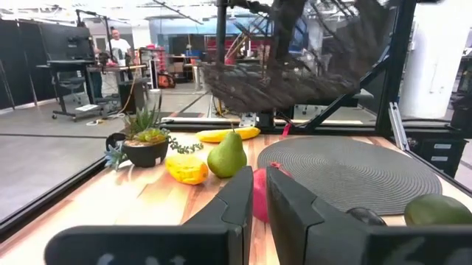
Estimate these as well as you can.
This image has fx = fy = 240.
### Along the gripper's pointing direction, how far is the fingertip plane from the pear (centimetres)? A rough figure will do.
34 centimetres

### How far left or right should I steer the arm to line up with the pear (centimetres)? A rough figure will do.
left by 3 centimetres

